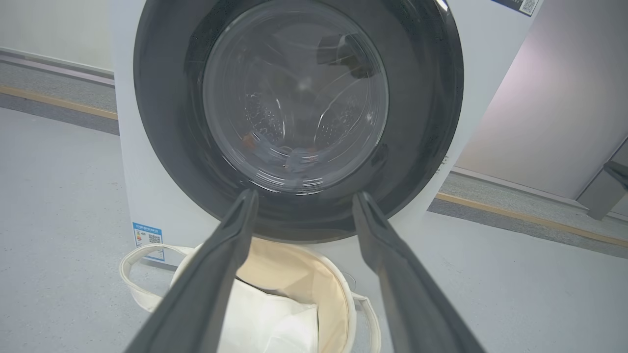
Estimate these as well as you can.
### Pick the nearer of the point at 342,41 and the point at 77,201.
the point at 342,41

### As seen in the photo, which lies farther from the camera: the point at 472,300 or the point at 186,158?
the point at 472,300

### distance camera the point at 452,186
1.224 meters

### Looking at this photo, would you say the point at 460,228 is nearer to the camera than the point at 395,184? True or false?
false

